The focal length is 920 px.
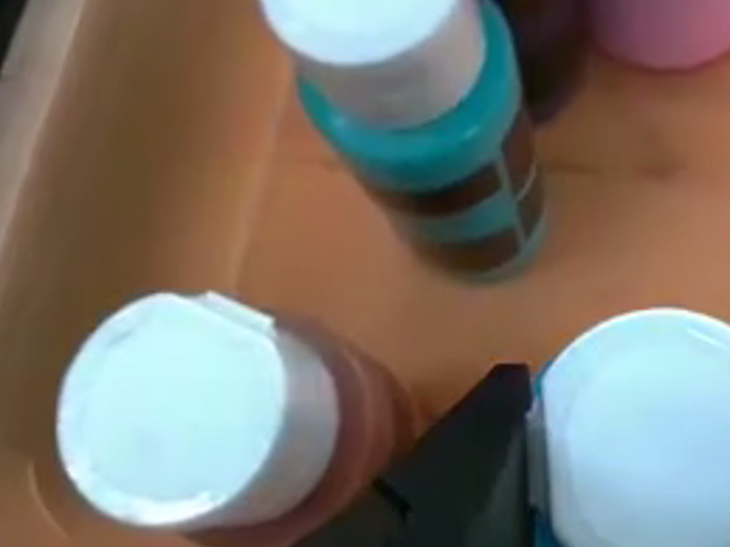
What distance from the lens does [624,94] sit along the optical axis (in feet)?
0.692

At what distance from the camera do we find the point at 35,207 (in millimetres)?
175

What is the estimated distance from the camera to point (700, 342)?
87mm

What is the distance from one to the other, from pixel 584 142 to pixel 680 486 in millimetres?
140

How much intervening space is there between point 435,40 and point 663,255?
0.102 m

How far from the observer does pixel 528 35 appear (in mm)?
174

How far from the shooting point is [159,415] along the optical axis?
0.110m

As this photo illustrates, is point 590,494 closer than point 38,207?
Yes

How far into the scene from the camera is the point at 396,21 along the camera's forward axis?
0.119 metres

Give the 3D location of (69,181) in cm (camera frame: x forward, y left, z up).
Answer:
(18.1, 5.3, 1.7)

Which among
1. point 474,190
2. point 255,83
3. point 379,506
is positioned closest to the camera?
point 379,506

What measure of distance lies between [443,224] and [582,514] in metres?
0.086

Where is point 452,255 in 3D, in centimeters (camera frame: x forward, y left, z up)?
(18.6, -1.8, 0.4)

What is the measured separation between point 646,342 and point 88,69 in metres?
0.127

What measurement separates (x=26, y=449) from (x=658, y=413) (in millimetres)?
124

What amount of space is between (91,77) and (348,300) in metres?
0.072

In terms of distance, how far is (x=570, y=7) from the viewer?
0.176 metres

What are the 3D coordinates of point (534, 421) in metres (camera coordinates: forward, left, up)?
(0.090, -0.017, -0.015)

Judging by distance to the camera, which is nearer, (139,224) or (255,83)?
(139,224)

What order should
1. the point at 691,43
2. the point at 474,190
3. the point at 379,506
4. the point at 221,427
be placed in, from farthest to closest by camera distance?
1. the point at 691,43
2. the point at 474,190
3. the point at 221,427
4. the point at 379,506

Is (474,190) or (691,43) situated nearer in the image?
(474,190)

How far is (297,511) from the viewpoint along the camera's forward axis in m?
0.121

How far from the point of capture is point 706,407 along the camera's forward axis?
0.084m
